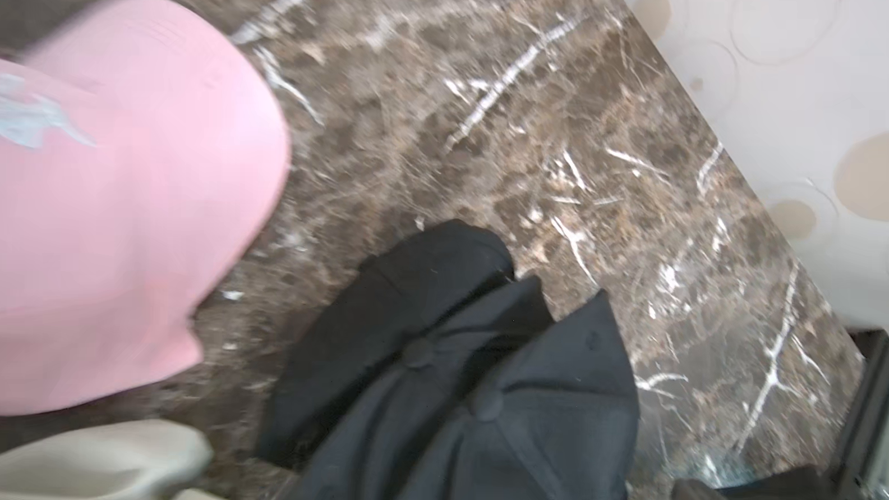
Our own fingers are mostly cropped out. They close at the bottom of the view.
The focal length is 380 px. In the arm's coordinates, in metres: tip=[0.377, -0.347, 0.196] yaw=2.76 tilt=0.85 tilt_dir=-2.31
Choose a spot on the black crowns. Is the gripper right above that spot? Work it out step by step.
Black crowns: pixel (466, 414)
Spot straight below the gripper: (422, 461)
Offset right in the image: about 0.019 m
Offset up in the image: about 0.018 m
Image right, in the arm's axes = (cos(yaw), sin(yaw)) = (cos(2.76), sin(2.76)) = (-0.928, 0.372)
Image up, in the arm's axes = (-sin(yaw), cos(yaw)) = (-0.372, -0.928)
Move = offset right * image right + offset up * image up = 0.019 * (-0.928, 0.372) + 0.018 * (-0.372, -0.928) = (-0.024, -0.010) m
New position = tip + move = (0.377, -0.347) + (-0.024, -0.010) = (0.353, -0.357) m
Length of the move = sqrt((-0.024)^2 + (-0.010)^2) = 0.026 m
Lined up (within 0.02 m)? 0.026 >= 0.02, so no
